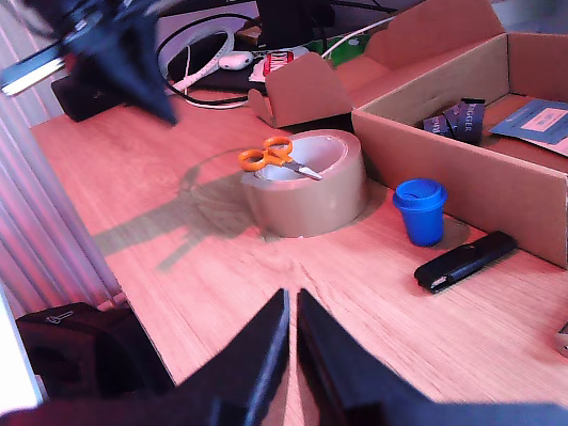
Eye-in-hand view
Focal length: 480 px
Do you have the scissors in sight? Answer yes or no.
Yes.
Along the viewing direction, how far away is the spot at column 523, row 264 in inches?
12.6 in.
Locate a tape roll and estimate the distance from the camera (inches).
column 304, row 200, 15.2 in
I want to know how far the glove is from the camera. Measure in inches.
Not in this picture.
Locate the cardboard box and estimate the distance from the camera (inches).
column 491, row 135, 18.1 in
